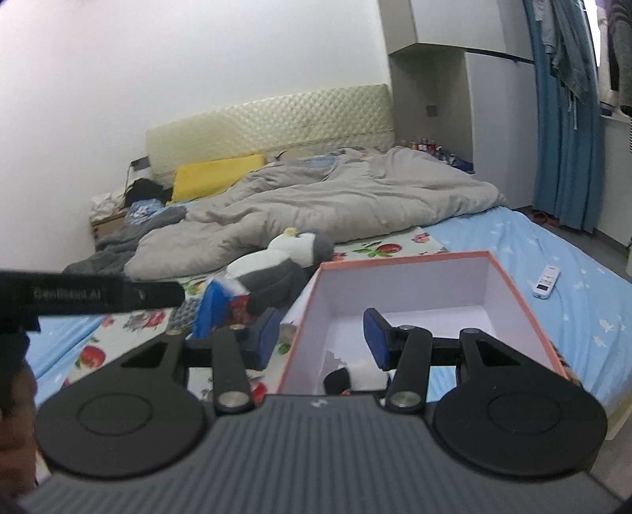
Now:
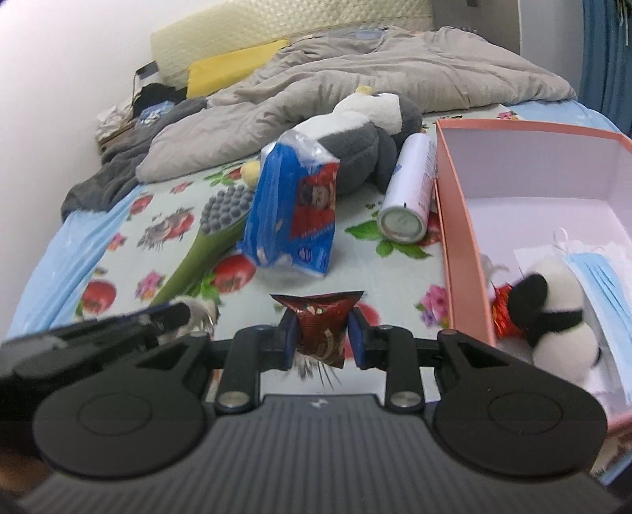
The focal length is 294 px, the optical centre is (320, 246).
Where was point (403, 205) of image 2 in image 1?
[291, 322]
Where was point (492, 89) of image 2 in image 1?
[411, 215]
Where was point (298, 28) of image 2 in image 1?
[273, 143]
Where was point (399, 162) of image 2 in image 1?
[304, 289]
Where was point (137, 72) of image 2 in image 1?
[132, 164]
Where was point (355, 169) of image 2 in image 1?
[266, 296]
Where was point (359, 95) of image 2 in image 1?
[285, 237]
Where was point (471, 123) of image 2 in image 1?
[345, 264]
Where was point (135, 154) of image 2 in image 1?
[124, 250]
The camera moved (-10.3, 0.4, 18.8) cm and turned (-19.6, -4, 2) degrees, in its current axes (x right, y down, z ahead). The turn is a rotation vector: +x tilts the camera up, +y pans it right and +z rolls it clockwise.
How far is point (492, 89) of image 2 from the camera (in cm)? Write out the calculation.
Same point in image 1: (411, 215)
Lens distortion: too large to triangulate
Estimated depth ≈ 55.4 cm
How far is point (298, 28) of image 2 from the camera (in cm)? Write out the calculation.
Same point in image 1: (273, 143)
Lens distortion: too large to triangulate
Estimated depth ≈ 142.4 cm
